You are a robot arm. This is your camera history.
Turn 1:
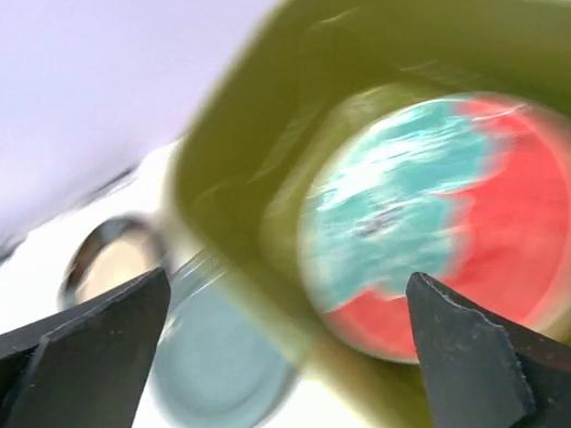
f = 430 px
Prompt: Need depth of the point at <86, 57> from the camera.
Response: 21.4 inches

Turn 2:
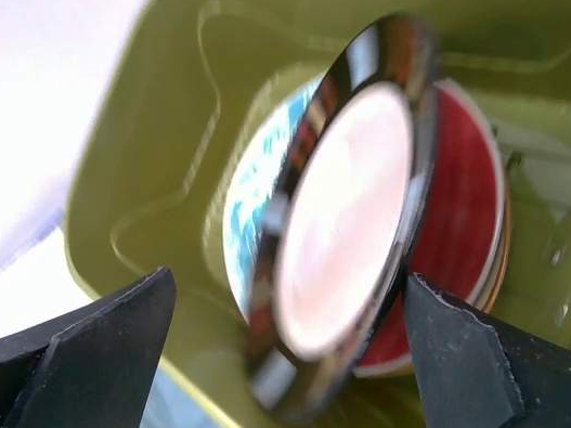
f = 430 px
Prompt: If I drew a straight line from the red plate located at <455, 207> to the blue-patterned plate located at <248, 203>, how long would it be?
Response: 6.7 inches

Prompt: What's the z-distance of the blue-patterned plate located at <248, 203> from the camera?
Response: 13.2 inches

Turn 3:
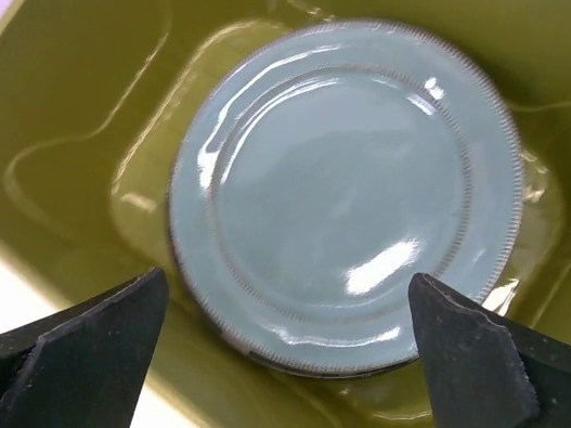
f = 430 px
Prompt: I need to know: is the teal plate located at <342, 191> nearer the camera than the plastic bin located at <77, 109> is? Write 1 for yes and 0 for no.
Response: 1

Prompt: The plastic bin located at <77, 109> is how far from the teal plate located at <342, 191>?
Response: 8.7 inches

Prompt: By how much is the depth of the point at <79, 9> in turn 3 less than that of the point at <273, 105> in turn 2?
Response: 5.8 inches

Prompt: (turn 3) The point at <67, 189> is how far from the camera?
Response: 13.5 inches

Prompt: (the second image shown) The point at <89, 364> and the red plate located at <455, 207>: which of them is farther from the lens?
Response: the red plate located at <455, 207>

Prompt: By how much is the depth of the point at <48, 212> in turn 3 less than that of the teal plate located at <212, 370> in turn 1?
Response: 6.4 inches

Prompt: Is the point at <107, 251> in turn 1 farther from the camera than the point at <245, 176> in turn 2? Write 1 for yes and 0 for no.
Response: 1

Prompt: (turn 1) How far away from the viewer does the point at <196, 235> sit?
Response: 15.1 inches

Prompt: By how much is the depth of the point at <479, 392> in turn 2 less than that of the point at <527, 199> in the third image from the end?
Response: 8.2 inches

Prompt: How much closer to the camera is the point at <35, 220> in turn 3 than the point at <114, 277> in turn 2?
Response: 2.2 inches

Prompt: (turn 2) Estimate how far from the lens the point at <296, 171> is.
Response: 10.7 inches

